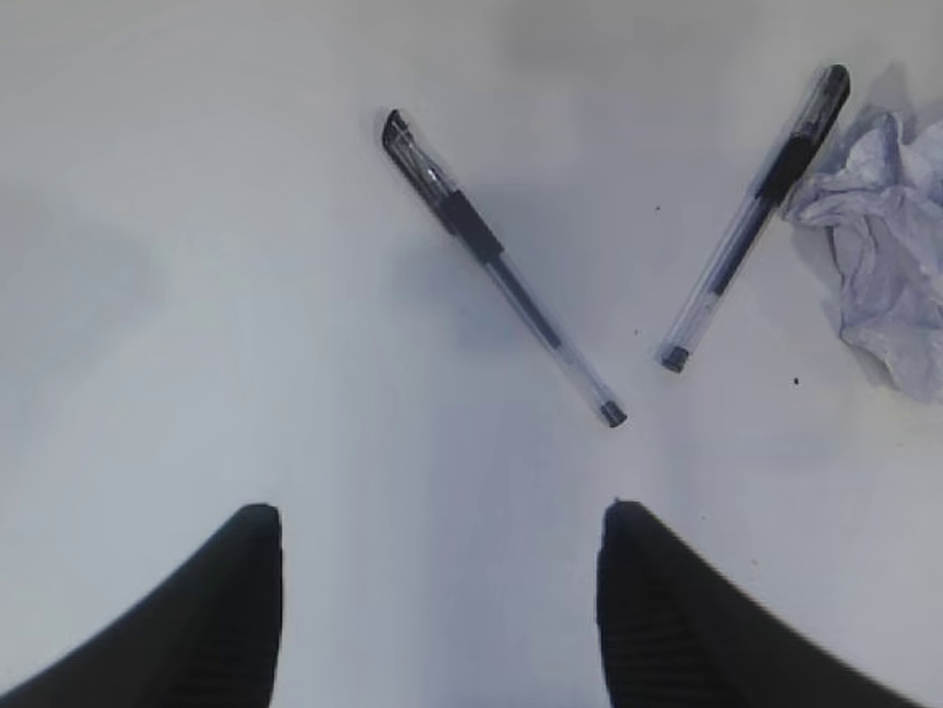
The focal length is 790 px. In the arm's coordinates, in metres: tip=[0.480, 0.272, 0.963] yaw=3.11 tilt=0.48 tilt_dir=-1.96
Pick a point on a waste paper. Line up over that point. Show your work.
Waste paper: pixel (895, 250)
Spot straight below the gripper: (347, 470)
Offset right in the image ~ 0.205 m
Offset up in the image ~ 0.087 m
Image right, in the arm's axes = (cos(yaw), sin(yaw)) = (cos(3.11), sin(3.11)) = (-1.000, 0.032)
Image up, in the arm's axes = (-sin(yaw), cos(yaw)) = (-0.032, -1.000)
Move = offset right * image right + offset up * image up = 0.205 * (-1.000, 0.032) + 0.087 * (-0.032, -1.000) = (-0.208, -0.080) m
New position = tip + move = (0.480, 0.272) + (-0.208, -0.080) = (0.272, 0.192) m
Length of the move = sqrt((-0.208)**2 + (-0.080)**2) = 0.223 m
Already lined up (within 0.02 m)? 0.223 >= 0.02, so no
